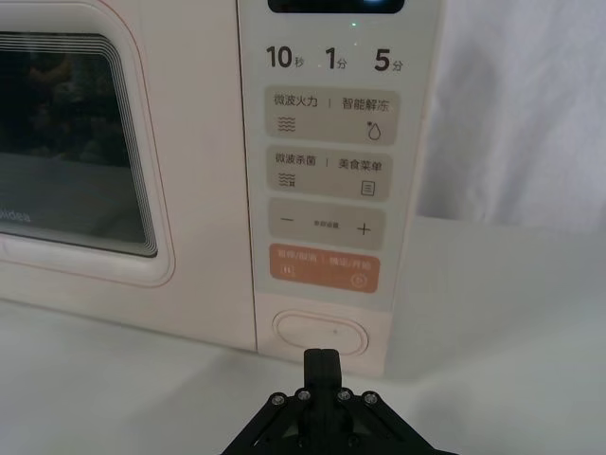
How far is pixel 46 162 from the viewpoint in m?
0.219

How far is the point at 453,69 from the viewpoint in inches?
17.45

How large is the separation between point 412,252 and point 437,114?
0.200m

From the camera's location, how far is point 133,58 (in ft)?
0.561

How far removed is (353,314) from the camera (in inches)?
8.21

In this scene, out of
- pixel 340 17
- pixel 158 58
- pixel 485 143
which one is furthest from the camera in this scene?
pixel 485 143

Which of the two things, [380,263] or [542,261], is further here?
[542,261]

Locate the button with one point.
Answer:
[321, 332]

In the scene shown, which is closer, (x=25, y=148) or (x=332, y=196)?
(x=332, y=196)

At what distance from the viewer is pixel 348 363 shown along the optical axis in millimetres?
228

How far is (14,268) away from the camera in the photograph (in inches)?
10.42

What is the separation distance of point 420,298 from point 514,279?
0.100 meters

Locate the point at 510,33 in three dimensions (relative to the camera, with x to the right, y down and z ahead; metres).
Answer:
(0.235, -0.221, 0.415)

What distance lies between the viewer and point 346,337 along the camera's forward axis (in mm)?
218

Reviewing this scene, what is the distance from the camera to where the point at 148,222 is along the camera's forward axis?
219mm

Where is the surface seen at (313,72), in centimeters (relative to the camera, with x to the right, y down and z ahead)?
(0.5, -6.5, 15.4)

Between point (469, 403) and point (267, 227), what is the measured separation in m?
0.166

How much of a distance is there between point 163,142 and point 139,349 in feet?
0.503
